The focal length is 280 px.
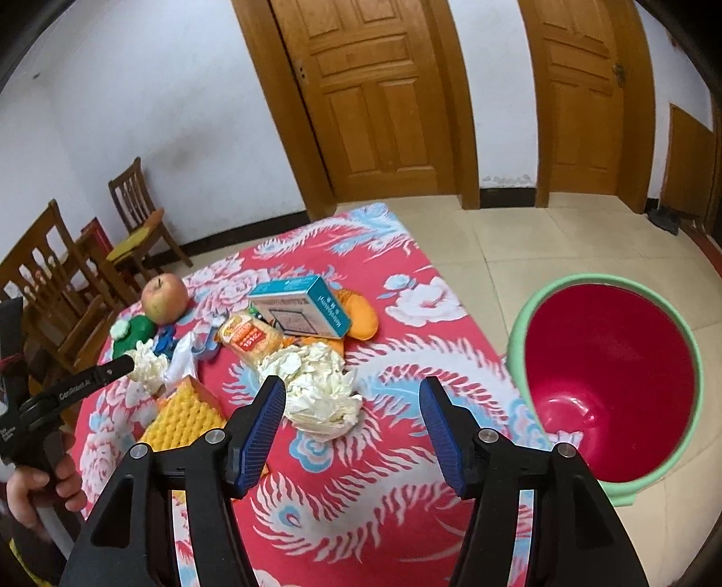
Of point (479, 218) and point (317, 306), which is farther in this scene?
point (479, 218)

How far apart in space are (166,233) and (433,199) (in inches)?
68.93

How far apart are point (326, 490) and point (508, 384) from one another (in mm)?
143

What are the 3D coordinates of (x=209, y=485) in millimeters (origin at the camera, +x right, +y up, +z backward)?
(-36, -44, -52)

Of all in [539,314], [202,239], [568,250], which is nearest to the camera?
[539,314]

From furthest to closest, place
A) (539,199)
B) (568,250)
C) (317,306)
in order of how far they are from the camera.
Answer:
(539,199)
(568,250)
(317,306)

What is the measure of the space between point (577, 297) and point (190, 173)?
191.7cm

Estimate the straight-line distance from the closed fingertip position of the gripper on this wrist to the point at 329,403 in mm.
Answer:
44

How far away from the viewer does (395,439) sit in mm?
168

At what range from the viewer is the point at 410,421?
174 mm

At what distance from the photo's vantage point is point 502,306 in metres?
0.898

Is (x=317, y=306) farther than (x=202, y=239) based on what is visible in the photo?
No

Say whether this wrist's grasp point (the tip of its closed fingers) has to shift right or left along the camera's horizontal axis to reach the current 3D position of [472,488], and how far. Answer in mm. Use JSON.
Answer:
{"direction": "right", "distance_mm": 30}

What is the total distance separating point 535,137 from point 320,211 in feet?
4.270

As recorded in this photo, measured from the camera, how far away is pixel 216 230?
171.8 centimetres

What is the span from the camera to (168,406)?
0.490 feet

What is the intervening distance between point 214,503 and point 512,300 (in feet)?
3.448

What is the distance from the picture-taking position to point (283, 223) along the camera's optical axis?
5.360 feet

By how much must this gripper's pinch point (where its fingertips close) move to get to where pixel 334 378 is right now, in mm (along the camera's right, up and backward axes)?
(-14, -8, -48)

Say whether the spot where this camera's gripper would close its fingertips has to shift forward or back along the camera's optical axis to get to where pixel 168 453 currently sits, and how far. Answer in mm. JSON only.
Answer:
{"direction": "back", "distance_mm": 65}

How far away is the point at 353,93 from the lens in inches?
47.93

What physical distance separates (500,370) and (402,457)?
3.62 inches

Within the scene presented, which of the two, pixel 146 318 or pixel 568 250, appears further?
pixel 568 250

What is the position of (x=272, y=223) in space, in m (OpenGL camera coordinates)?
(-0.511, 0.537, -1.638)

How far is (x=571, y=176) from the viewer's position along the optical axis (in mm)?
1235

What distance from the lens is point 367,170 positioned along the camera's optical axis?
1568 mm

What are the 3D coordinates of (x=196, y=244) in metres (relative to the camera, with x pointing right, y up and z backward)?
(-1.188, 0.482, -1.816)
